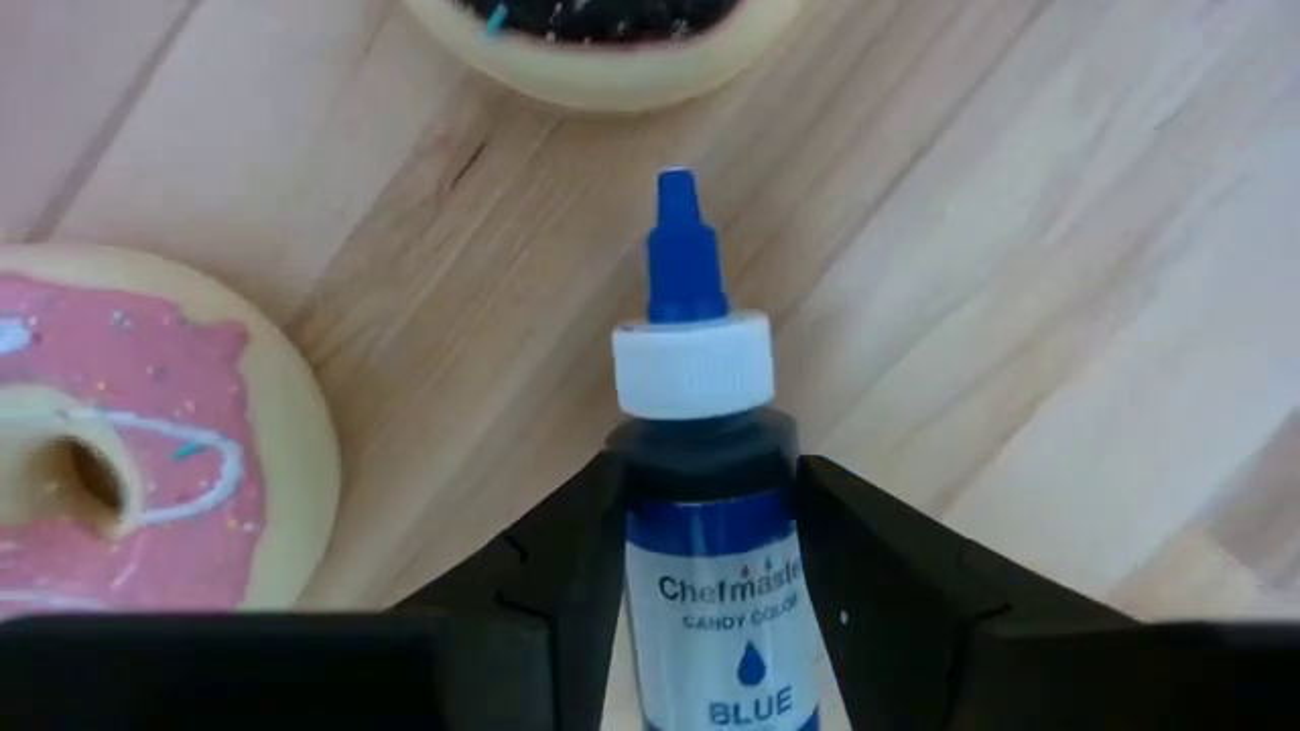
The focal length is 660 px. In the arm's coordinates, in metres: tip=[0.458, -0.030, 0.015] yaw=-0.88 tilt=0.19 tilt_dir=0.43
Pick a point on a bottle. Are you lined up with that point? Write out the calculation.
Bottle: at (724, 626)
Going straight down, the gripper lands at: (714, 480)
Gap right in the image ≈ 0.000 m
Gap up in the image ≈ -0.019 m
Image right, in the arm's axes = (cos(yaw), sin(yaw)) = (cos(-0.88), sin(-0.88)) = (0.637, -0.771)
Image up, in the arm's axes = (-sin(yaw), cos(yaw)) = (0.771, 0.637)
Move = gap right × image right + gap up × image up = 0.000 × (0.637, -0.771) + (-0.019) × (0.771, 0.637) = (-0.015, -0.012) m
New position = tip + move = (0.458, -0.030) + (-0.015, -0.012) = (0.443, -0.042) m
Distance to move = √((-0.015)² + (-0.012)²) = 0.019 m
Lined up (within 0.02 m)? 0.019 < 0.02, so yes
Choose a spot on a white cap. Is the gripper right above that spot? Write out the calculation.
White cap: at (693, 366)
Going straight down, the gripper lands at: (714, 480)
Gap right in the image ≈ -0.005 m
Gap up in the image ≈ 0.019 m
Image right, in the arm's axes = (cos(yaw), sin(yaw)) = (cos(-0.88), sin(-0.88)) = (0.637, -0.771)
Image up, in the arm's axes = (-sin(yaw), cos(yaw)) = (0.771, 0.637)
Move = gap right × image right + gap up × image up = -0.005 × (0.637, -0.771) + 0.019 × (0.771, 0.637) = (0.011, 0.016) m
New position = tip + move = (0.458, -0.030) + (0.011, 0.016) = (0.469, -0.014) m
Distance to move = √(0.011² + 0.016²) = 0.019 m
Lined up (within 0.02 m)? 0.019 < 0.02, so yes
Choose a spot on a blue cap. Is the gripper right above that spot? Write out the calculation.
Blue cap: at (687, 297)
Going straight down, the gripper lands at: (714, 480)
Gap right in the image ≈ -0.004 m
Gap up in the image ≈ 0.029 m
Image right, in the arm's axes = (cos(yaw), sin(yaw)) = (cos(-0.88), sin(-0.88)) = (0.637, -0.771)
Image up, in the arm's axes = (-sin(yaw), cos(yaw)) = (0.771, 0.637)
Move = gap right × image right + gap up × image up = -0.004 × (0.637, -0.771) + 0.029 × (0.771, 0.637) = (0.020, 0.022) m
New position = tip + move = (0.458, -0.030) + (0.020, 0.022) = (0.478, -0.008) m
Distance to move = √(0.020² + 0.022²) = 0.030 m
Lined up (within 0.02 m)? 0.030 ≥ 0.02, so no
